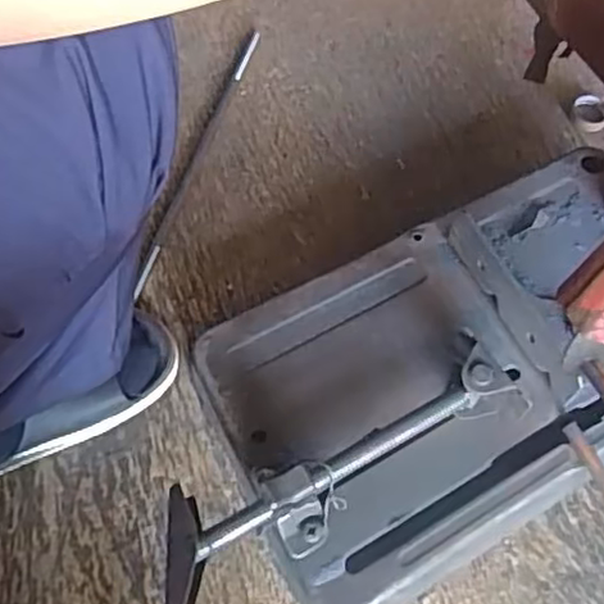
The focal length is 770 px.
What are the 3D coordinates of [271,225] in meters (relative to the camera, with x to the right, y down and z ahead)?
(-0.029, -0.079, 0.770)

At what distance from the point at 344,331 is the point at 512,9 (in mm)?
482

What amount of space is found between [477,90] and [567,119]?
0.344 ft

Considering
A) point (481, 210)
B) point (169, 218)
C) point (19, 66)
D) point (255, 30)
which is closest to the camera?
point (19, 66)

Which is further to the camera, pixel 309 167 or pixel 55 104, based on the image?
pixel 309 167

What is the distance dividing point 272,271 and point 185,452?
183 millimetres

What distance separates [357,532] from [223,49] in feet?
1.799

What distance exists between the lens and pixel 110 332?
604mm

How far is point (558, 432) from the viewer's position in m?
0.610

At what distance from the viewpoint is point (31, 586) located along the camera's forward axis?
0.654m

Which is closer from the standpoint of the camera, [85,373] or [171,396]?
[85,373]

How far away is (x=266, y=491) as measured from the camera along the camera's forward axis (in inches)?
21.22

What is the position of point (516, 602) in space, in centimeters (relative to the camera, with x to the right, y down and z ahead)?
(17.3, 23.7, 62.3)

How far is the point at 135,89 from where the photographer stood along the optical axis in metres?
0.376

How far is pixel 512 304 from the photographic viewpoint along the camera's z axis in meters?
0.631

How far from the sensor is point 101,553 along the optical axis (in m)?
0.660

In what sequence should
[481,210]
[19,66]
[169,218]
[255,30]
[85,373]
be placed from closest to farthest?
[19,66] < [85,373] < [481,210] < [169,218] < [255,30]

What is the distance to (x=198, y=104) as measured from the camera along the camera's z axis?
0.831 m

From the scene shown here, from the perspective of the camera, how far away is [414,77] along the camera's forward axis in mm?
842

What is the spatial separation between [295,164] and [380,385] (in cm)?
28.0

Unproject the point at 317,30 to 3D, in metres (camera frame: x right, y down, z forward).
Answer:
(0.018, -0.316, 0.869)

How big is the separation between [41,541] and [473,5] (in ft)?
2.340

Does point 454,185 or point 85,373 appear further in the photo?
point 454,185
